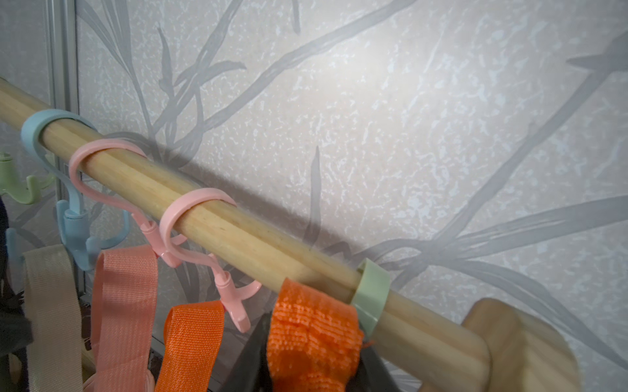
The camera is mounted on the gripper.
[INFO] depth to the spot at pixel (425, 289): 14.3 inches
[INFO] the spot at pixel (469, 225) or the spot at pixel (181, 157) in front: the spot at pixel (469, 225)
[INFO] the spot at pixel (78, 166) distance from viewpoint: 5.7 inches
[INFO] 3D dist the spot at pixel (469, 225) to the spot at pixel (224, 89): 17.5 inches
[INFO] distance from camera to the spot at pixel (357, 61): 12.5 inches
